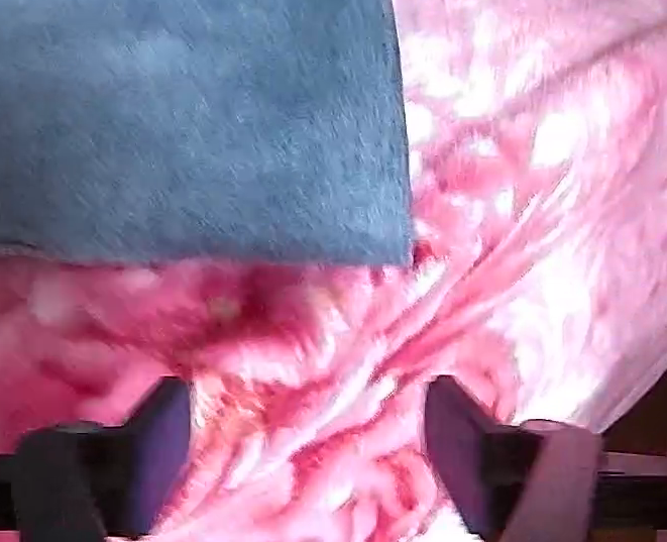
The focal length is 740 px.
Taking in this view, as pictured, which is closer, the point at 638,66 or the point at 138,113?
the point at 138,113

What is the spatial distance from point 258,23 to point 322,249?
7.3 cm

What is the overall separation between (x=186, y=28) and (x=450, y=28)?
11.9 centimetres

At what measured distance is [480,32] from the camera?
28.7cm

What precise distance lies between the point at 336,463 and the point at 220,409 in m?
0.083

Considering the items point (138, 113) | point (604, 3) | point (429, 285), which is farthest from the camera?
point (604, 3)

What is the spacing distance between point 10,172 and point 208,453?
10.0cm

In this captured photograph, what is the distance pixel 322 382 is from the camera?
0.222 meters

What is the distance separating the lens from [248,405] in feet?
0.673

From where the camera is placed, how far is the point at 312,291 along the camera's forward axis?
0.211 m

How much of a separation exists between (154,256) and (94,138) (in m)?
0.038

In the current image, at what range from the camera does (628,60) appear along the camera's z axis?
28.0cm

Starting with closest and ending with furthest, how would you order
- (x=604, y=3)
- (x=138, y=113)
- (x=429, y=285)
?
(x=138, y=113) < (x=429, y=285) < (x=604, y=3)

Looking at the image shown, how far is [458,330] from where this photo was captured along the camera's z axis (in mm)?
279

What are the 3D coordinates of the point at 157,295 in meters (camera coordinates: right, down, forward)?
(-0.050, 0.007, 0.208)

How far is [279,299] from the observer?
20.8cm

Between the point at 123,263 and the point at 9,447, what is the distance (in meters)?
0.061

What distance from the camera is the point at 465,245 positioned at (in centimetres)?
24.9

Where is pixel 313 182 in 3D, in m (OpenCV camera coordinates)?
(-0.005, -0.024, 0.198)

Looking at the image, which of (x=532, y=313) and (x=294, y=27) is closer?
(x=294, y=27)

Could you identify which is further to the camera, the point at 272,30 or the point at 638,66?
the point at 638,66

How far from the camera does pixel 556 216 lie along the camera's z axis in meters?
0.284

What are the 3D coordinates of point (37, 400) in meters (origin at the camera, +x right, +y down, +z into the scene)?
(-0.081, 0.037, 0.192)
